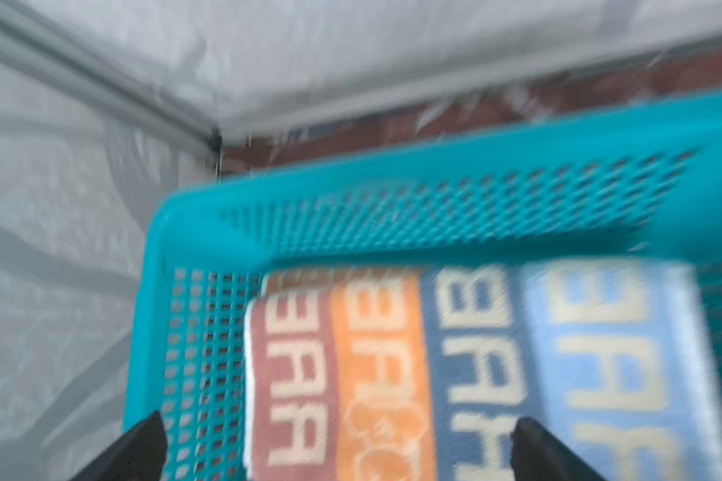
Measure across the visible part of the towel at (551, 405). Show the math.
Real size ~ 25.6 cm
Edges: (247, 405), (720, 405)
Size in pixels = 720 - 247 = 473 px
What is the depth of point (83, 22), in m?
0.27
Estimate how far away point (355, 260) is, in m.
0.29
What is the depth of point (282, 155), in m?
0.35
